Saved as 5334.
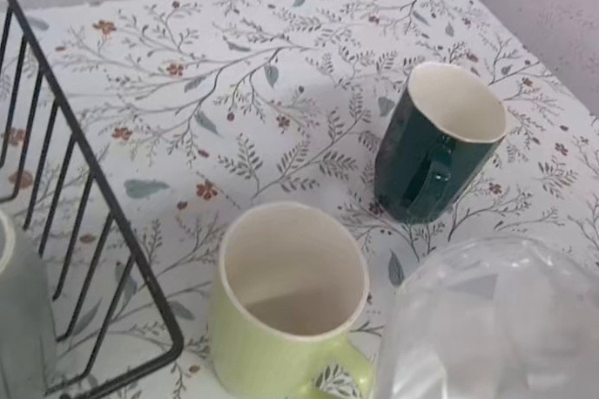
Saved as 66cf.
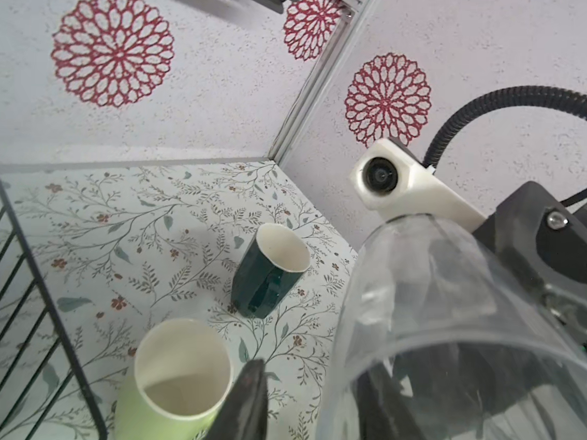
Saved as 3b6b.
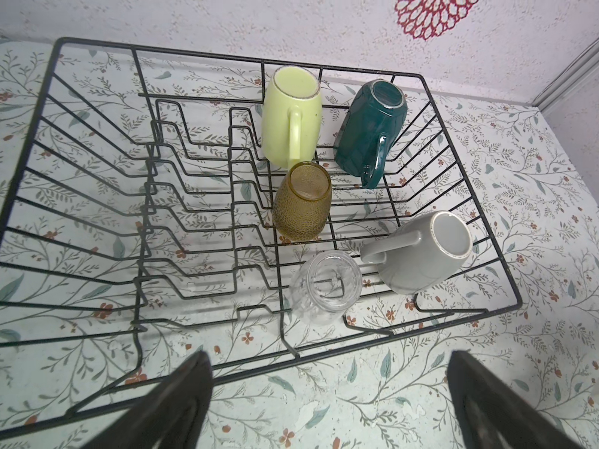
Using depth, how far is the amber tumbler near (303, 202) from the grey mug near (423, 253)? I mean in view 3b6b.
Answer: 13.9 centimeters
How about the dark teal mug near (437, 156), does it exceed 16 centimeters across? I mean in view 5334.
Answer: no
